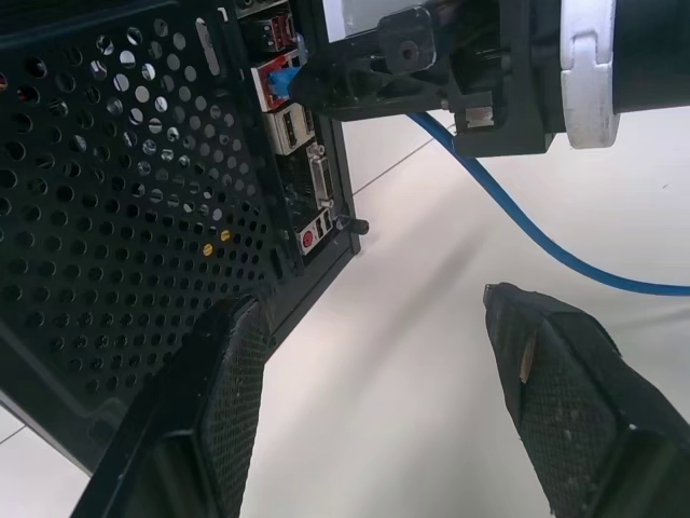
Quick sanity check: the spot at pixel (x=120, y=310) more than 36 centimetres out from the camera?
no

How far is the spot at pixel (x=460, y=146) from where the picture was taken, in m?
0.136 metres

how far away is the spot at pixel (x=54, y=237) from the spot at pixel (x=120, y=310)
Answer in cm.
3.5 centimetres

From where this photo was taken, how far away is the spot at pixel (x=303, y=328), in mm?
245 millimetres

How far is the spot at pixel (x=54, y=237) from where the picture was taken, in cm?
12.8 centimetres

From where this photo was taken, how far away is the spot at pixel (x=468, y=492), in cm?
15.8 centimetres

